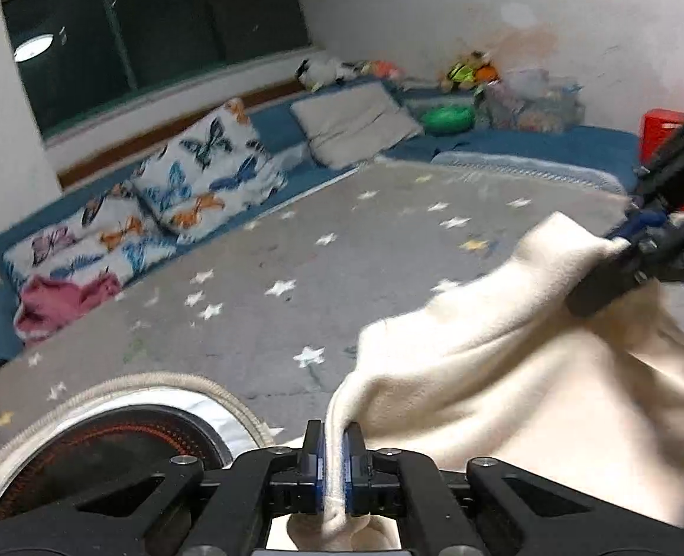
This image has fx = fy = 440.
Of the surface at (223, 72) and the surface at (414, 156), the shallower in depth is the surface at (414, 156).
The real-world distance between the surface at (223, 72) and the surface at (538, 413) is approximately 2.71 meters.
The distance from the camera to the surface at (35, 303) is 1.19 meters.
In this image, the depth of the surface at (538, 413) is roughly 0.17 meters.
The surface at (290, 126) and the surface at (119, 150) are 0.86 meters apart.
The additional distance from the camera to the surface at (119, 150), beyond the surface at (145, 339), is 1.48 meters.
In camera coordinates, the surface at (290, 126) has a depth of 2.12 meters.
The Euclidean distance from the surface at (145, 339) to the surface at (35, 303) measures 1.14 meters.
